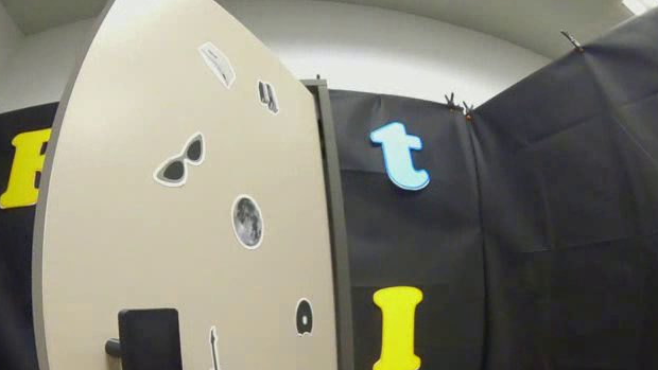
Say how far the spot at pixel (483, 126) is from the spot at pixel (503, 284). [mm]
About 654 mm.

In this picture, how far from the camera is the spot at pixel (453, 206) (mm)?
That's 1138 mm.

How much distance separates the camera from the spot at pixel (505, 148) (mm)?
I'd estimate 1073 mm.

2000 mm: is the spot at pixel (427, 305) farther than that from the camera?
no

